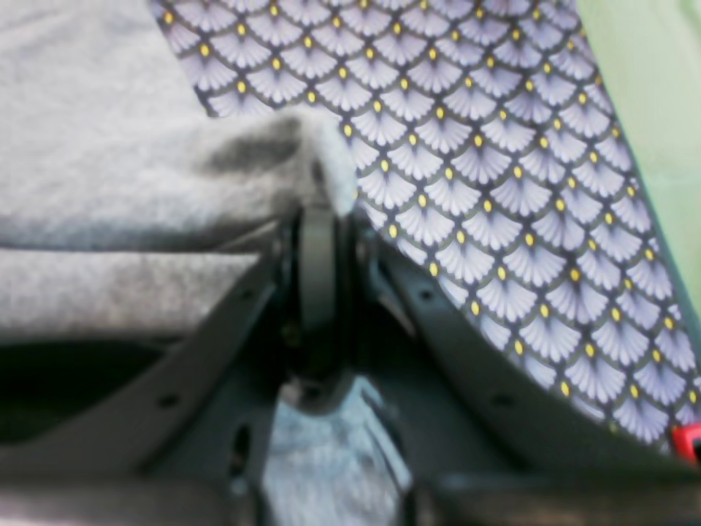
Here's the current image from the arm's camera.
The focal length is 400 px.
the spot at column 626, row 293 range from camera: 23 centimetres
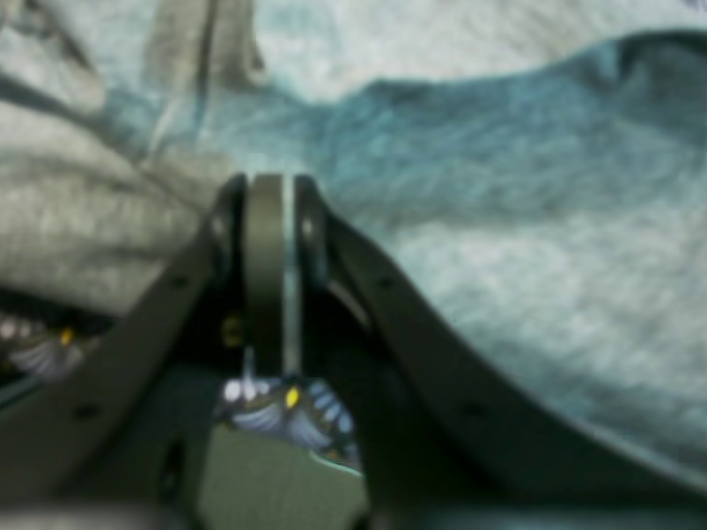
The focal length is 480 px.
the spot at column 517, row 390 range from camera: 7 centimetres
